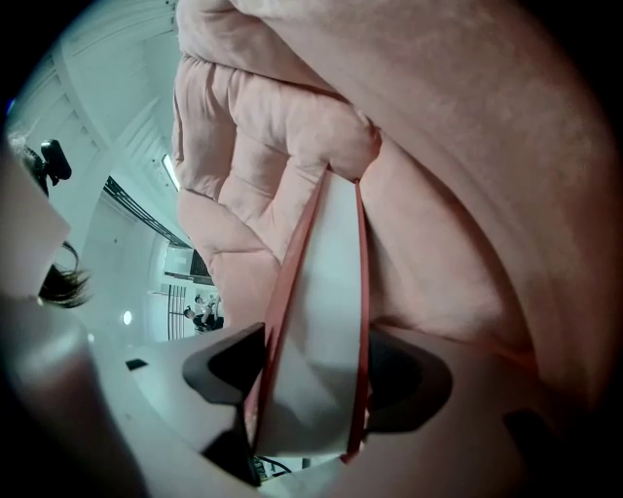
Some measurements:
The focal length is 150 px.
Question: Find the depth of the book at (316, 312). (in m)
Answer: It's 0.085 metres away.

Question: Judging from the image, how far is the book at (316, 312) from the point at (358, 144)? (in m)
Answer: roughly 0.180 metres

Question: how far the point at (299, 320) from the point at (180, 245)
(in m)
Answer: Best guess: 5.901 metres.

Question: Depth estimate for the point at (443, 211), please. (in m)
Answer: That's 0.068 metres.

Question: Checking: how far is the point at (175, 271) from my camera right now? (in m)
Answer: Estimated at 3.812 metres.

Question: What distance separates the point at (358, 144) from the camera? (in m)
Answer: That's 0.145 metres.

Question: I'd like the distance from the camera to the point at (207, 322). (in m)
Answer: The camera is 2.196 metres from the point at (207, 322).

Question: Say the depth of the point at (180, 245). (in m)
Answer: Estimated at 3.967 metres.

